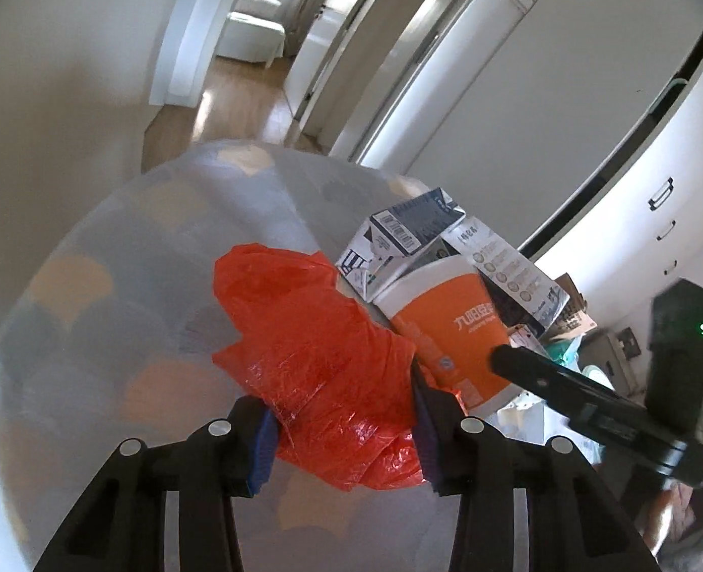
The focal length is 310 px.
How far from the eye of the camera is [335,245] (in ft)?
0.777

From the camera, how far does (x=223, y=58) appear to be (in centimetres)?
247.1

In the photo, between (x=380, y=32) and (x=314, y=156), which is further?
(x=380, y=32)

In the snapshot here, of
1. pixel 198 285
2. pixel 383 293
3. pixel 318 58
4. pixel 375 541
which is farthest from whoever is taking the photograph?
pixel 318 58

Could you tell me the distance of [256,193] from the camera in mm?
226

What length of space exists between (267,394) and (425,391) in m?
0.051

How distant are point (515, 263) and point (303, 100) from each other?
7.582ft

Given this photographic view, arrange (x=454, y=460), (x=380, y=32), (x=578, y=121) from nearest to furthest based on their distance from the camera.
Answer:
(x=454, y=460), (x=578, y=121), (x=380, y=32)

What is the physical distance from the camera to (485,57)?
2.382 ft

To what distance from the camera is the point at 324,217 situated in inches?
9.84

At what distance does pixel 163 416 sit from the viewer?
0.376ft

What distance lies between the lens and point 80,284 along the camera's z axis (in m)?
0.123

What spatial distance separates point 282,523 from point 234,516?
0.89 inches

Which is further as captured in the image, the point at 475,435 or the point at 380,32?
the point at 380,32

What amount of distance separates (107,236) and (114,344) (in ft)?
0.243

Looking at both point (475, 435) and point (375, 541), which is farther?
point (375, 541)

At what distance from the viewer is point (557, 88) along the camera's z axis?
1.768 ft

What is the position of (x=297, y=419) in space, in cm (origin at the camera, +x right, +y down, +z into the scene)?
(-1.8, 4.3, 9.3)

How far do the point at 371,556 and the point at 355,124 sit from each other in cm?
117.8

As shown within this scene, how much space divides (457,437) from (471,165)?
2.947ft

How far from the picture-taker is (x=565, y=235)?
572mm

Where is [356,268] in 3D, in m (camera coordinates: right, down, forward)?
(0.003, -0.013, 0.221)

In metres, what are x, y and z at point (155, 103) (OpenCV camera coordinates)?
(-1.245, -1.179, 1.436)
